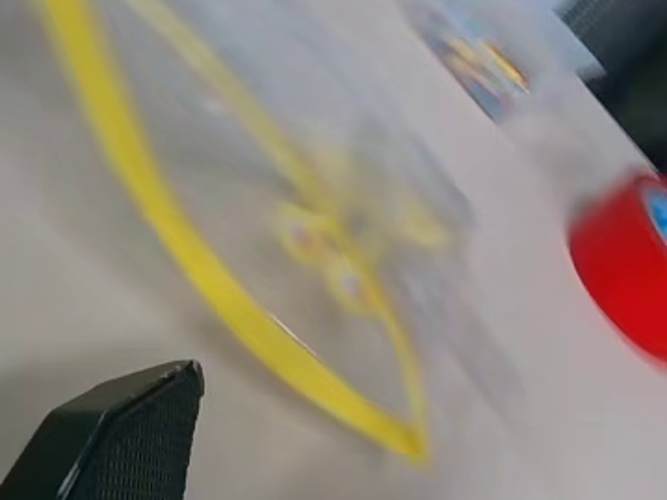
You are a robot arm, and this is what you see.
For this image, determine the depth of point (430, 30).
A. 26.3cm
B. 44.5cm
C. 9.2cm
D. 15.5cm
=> B. 44.5cm
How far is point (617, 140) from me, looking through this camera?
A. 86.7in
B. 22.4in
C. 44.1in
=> B. 22.4in
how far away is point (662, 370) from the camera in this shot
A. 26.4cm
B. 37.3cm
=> B. 37.3cm
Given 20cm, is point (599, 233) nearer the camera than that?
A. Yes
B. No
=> B. No
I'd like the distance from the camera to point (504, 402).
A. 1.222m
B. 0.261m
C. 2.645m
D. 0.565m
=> B. 0.261m
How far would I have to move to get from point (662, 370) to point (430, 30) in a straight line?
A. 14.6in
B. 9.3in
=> B. 9.3in
